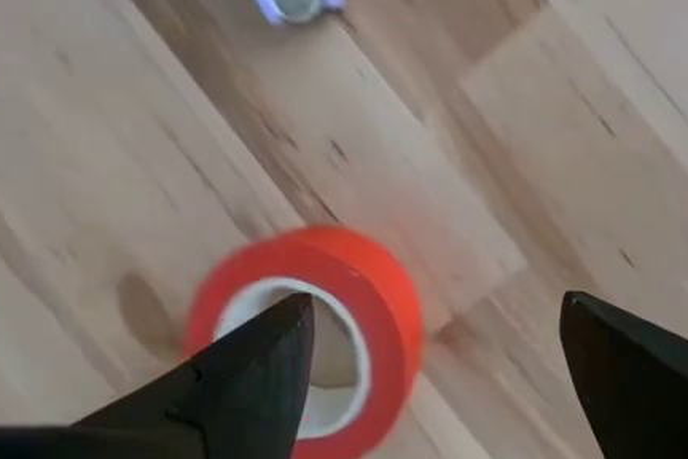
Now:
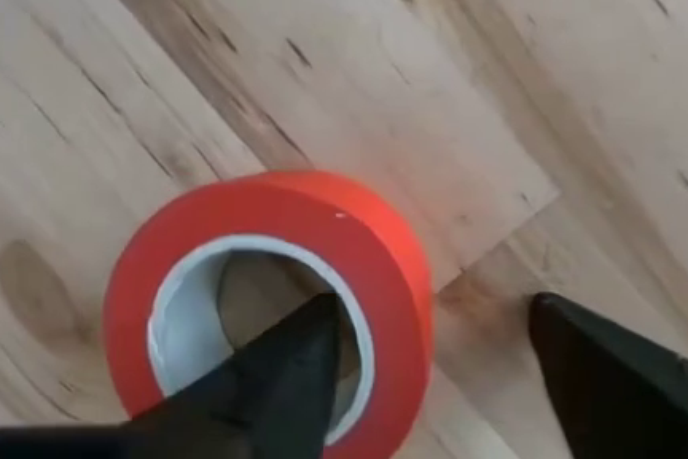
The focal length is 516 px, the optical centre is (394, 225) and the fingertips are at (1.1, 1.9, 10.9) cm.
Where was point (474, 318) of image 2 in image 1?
[463, 353]
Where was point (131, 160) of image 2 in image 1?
[217, 220]
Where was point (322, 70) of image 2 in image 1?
[355, 163]
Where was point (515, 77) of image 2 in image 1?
[496, 174]
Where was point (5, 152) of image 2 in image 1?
[133, 210]
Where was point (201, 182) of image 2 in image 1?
[265, 238]
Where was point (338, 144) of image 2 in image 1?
[365, 216]
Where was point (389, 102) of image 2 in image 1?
[402, 188]
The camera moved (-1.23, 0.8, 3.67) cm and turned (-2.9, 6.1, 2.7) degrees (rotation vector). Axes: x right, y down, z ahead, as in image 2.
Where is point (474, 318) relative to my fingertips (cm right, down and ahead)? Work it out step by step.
In image 1: (463, 353)
Lens distortion: small
Corrected for the turn = (463, 353) rotated by (2.9, -6.1, -2.7) degrees = (412, 323)
Shift in x = 412 - 474 = -62 px
Pixels from centre = 412 - 394 = 18 px
Depth = (focal length × move right - pixels from centre × move ahead) / shift = (516 × (-1.23) - 18 × 3.67) / (-62) = (-634.68 - 66.06) / (-62) = -700.74 / (-62) = 11.3 cm
Right of the camera = (x - centre x) × depth / focal length = (474 - 394) × 11.3 / 516 = 1.8 cm
Down from the camera = (y - centre y) × depth / focal length = (318 - 225) × 11.3 / 516 = 2.0 cm
Offset = (right, down, depth) - fingertips = (1.8, 2.0, 11.3) - (1.1, 1.9, 10.9) = (0.7, 0.1, 0.4) cm
If I closed now, would that point be between the fingertips? yes
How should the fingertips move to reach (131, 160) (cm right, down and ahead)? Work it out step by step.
In image 1: (217, 220)
Lens distortion: small
Corrected for the turn = (217, 220) rotated by (2.9, -6.1, -2.7) degrees = (152, 203)
Shift in y = 203 - 160 = 43 px
Pixels from centre = 203 - 225 = -22 px
Depth = (focal length × move down - pixels from centre × move ahead) / shift = (516 × 0.8 - (-22) × 3.67) / 43 = (412.8 - (-80.74)) / 43 = 493.54 / 43 = 11.5 cm
Right of the camera = (x - centre x) × depth / focal length = (131 - 394) × 11.5 / 516 = -5.9 cm
Down from the camera = (y - centre y) × depth / focal length = (160 - 225) × 11.5 / 516 = -1.4 cm
Offset = (right, down, depth) - fingertips = (-5.9, -1.4, 11.5) - (1.1, 1.9, 10.9) = (-7.0, -3.3, 0.6) cm
If I closed now, would that point be between the fingertips? no
